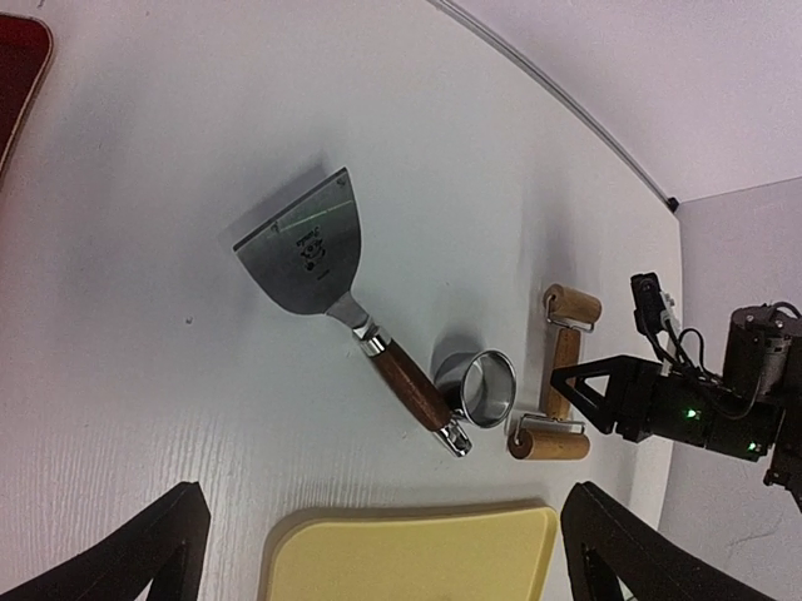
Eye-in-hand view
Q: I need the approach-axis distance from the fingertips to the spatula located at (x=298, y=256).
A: Around 177 mm to go.
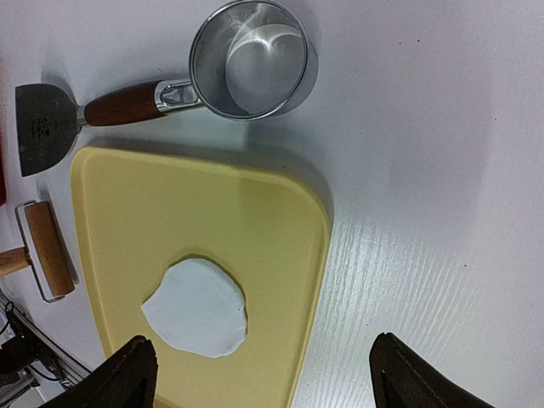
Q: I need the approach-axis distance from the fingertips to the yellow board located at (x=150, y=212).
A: Around 121 mm to go.
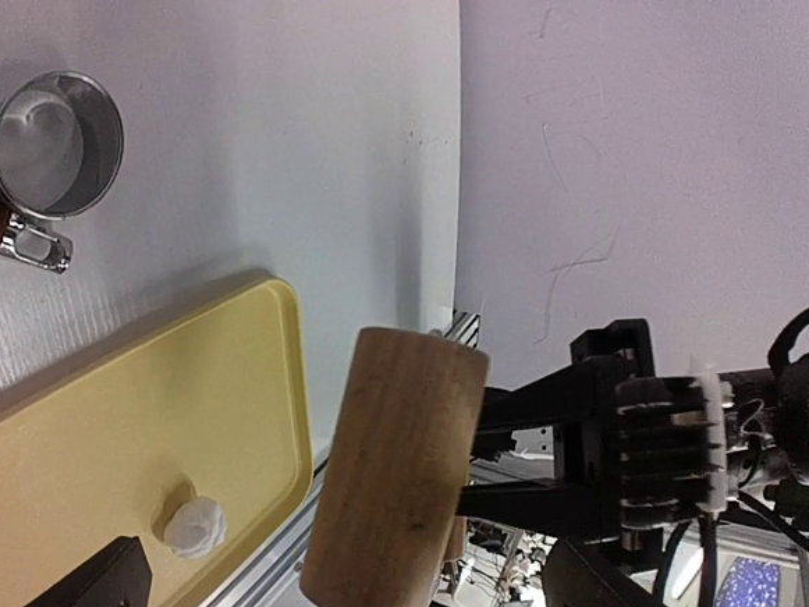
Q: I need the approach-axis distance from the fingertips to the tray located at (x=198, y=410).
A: Around 183 mm to go.
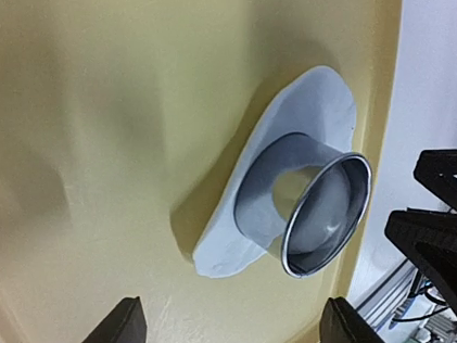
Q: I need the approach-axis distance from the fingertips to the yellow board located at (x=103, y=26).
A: Around 41 mm to go.
